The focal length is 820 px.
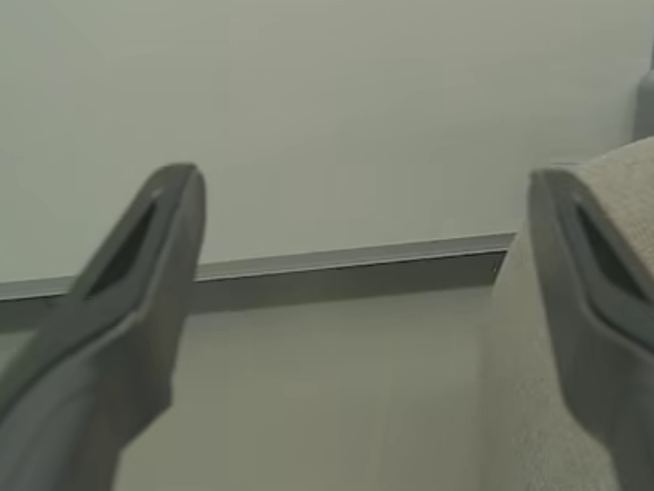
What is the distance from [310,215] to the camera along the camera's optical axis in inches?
28.92

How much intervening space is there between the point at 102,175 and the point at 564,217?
0.64 metres

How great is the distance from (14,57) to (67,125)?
2.78 inches

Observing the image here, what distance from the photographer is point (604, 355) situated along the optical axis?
0.08 metres

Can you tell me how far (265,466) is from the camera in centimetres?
68.4

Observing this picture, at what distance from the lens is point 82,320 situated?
8.6 centimetres

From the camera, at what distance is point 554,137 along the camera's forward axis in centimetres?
69.0

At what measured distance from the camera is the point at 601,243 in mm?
95

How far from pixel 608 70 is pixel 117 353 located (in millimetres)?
639

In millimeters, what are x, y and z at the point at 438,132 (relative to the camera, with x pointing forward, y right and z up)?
(684, 95, 95)

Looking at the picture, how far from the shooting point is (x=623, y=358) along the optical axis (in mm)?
82

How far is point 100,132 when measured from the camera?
0.67 metres

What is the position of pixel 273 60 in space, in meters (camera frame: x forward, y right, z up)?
(0.636, -0.042, 0.146)

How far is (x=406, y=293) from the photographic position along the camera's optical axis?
81.7cm

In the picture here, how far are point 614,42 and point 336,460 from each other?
0.40 m

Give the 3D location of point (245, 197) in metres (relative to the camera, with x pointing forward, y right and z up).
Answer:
(0.718, -0.070, 0.042)

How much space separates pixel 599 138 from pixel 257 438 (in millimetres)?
384

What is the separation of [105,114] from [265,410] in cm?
28.5
